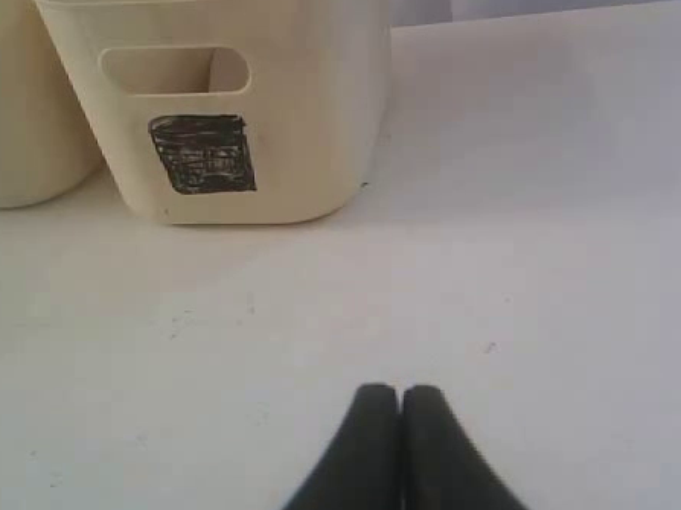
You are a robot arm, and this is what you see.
How far does the spot at pixel (x=238, y=58) lie from the point of view of this shot? Tell me briefly.
Answer: Depth: 44 cm.
Report the point-to-point distance between the spot at pixel (x=252, y=17) and the spot at pixel (x=156, y=73). Tell me briefly.
Answer: Close to 12 cm.
How much distance separates the camera from the spot at pixel (x=156, y=73)? Answer in a sentence.
Answer: That's 47 cm.
Is the spot at pixel (x=303, y=232) or the spot at pixel (x=162, y=457) the nearer one? Answer in a sentence.
Answer: It's the spot at pixel (x=162, y=457).
From this vantage point, how far off is the spot at pixel (x=252, y=17)? Tell me briefly.
Answer: Roughly 37 cm.
Out of the spot at pixel (x=84, y=121) and the spot at pixel (x=396, y=384), which is closer in? Tell me briefly.
Answer: Looks like the spot at pixel (x=396, y=384).
